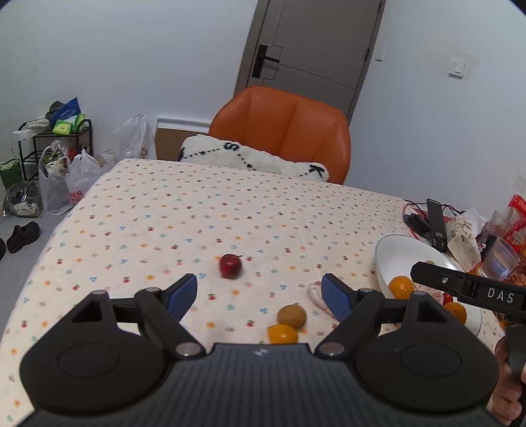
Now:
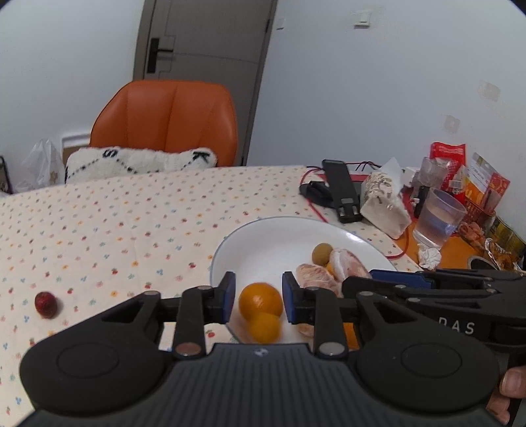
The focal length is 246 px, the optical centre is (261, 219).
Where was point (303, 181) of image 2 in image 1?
[404, 212]
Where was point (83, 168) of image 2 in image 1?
[202, 153]
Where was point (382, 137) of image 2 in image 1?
[460, 184]
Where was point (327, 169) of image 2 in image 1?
[429, 207]
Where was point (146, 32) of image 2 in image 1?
[255, 38]
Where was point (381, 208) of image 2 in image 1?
[462, 245]
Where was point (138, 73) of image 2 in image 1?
[243, 74]
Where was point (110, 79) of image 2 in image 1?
[215, 75]
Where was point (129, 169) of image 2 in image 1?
[248, 165]
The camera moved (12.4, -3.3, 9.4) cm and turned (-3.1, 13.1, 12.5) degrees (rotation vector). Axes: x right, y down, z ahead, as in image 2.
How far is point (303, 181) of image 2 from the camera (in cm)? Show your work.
In image 1: (404, 212)
Lens distortion: too large to triangulate
Estimated depth: about 50.4 cm
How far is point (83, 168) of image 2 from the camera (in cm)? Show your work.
In image 1: (202, 153)
Lens distortion: too large to triangulate
Estimated depth: about 54.8 cm
